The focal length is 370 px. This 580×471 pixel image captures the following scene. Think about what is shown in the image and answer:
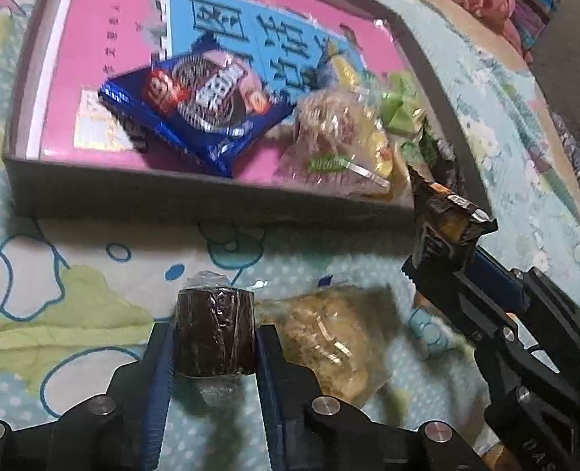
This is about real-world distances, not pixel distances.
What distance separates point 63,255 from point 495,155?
0.44m

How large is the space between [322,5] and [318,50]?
0.08m

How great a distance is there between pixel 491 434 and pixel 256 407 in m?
0.22

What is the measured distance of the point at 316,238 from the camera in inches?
7.30

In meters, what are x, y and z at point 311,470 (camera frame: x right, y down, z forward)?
(0.007, 0.048, 0.066)

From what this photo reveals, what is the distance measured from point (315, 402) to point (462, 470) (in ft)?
0.13

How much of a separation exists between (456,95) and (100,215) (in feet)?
1.30

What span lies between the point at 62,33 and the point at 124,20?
37mm

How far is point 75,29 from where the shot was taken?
13.9 cm

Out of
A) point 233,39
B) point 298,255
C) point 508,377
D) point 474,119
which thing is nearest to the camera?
point 508,377

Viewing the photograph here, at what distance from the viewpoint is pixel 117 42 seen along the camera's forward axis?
0.497ft

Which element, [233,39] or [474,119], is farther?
[474,119]

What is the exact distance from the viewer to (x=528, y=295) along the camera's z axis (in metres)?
0.17

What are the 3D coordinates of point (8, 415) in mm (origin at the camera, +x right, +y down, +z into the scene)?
(-87, 59, 82)

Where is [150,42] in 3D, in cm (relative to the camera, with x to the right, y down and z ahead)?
(-6.8, -10.1, 16.4)

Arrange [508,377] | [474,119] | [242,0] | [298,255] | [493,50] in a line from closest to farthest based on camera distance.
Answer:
[508,377]
[298,255]
[242,0]
[474,119]
[493,50]

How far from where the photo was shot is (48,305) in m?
0.10

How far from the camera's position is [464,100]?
15.27 inches

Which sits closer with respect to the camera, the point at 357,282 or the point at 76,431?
the point at 76,431

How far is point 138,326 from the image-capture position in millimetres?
121

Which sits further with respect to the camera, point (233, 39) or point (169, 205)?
point (233, 39)

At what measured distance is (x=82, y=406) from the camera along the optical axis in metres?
0.07

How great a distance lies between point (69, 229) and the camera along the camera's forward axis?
0.12 metres
